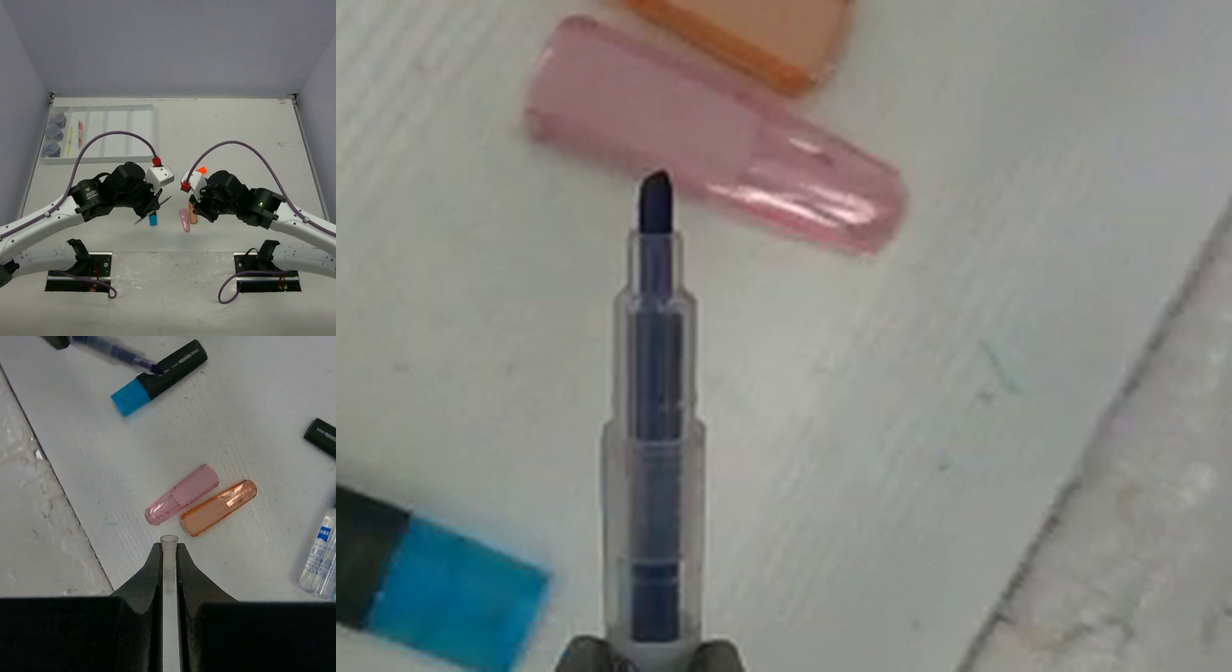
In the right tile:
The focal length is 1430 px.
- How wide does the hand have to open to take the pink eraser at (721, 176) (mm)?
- Maybe 27mm.
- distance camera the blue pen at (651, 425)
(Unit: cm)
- Close to 13.2cm.
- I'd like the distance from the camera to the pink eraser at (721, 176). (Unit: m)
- I'd say 0.302m.
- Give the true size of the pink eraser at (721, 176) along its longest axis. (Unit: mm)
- I'd say 83mm.
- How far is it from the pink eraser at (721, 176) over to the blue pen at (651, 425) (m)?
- Looks like 0.180m.
